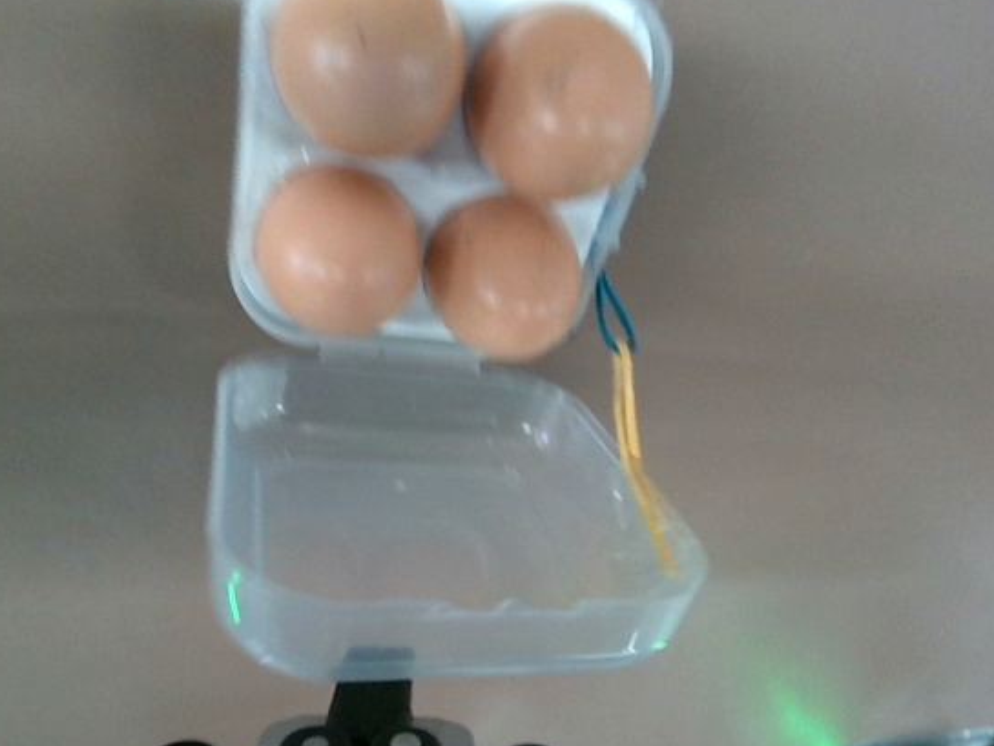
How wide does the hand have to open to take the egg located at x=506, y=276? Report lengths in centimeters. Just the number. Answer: 4.0
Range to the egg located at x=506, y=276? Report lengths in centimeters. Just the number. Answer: 18.2
